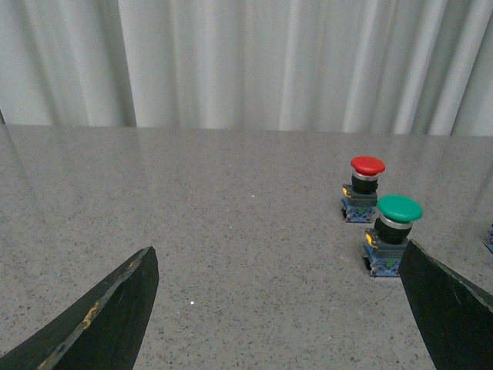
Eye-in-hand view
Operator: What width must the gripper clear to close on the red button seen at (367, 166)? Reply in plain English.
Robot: Around 36mm across.
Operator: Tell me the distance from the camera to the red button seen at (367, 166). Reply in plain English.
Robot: Its depth is about 347mm.
